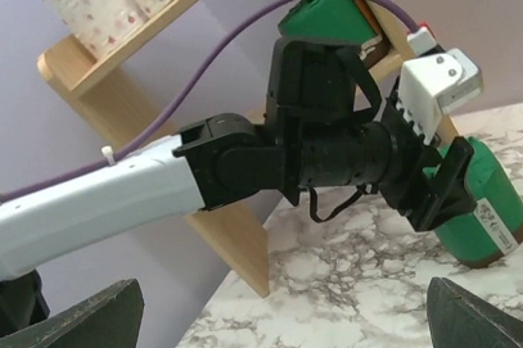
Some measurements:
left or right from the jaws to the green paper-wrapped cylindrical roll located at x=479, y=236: Right
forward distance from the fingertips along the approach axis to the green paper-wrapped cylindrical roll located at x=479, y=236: 26 cm
